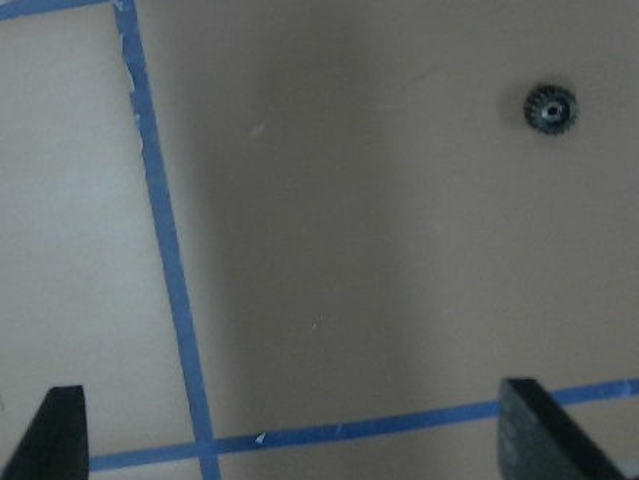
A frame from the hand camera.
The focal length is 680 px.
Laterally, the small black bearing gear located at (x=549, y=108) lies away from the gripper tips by 13 cm right.
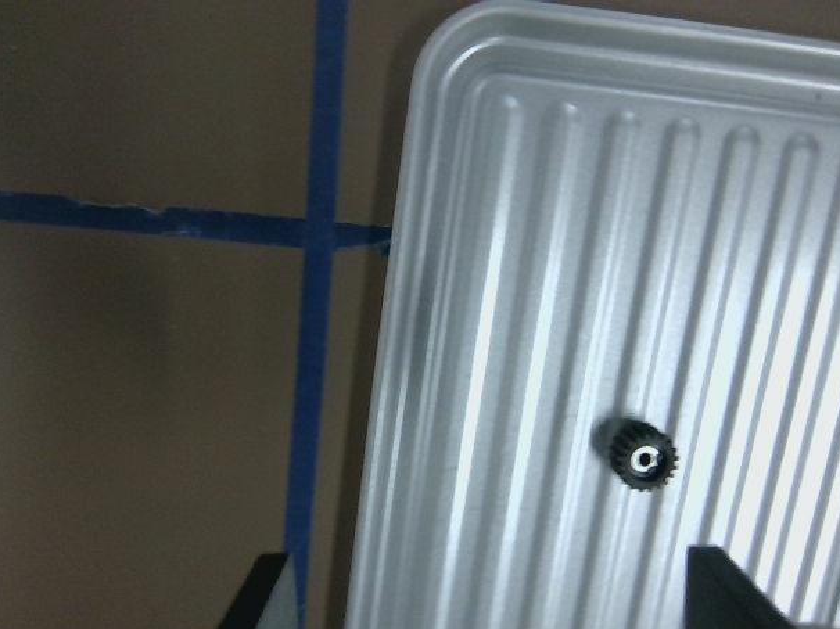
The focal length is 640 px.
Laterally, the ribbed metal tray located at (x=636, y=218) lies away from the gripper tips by 5 cm right.
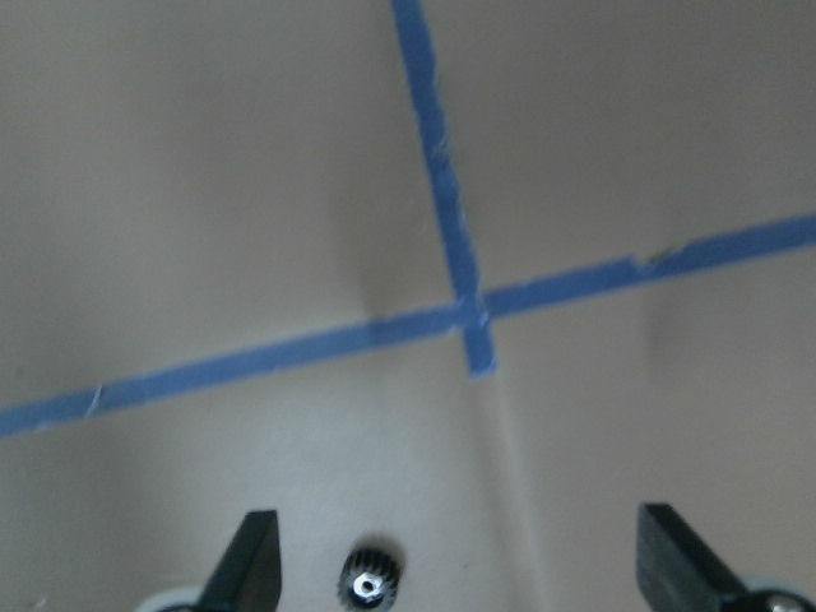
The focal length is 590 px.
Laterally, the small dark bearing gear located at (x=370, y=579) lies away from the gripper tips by 3 cm left.
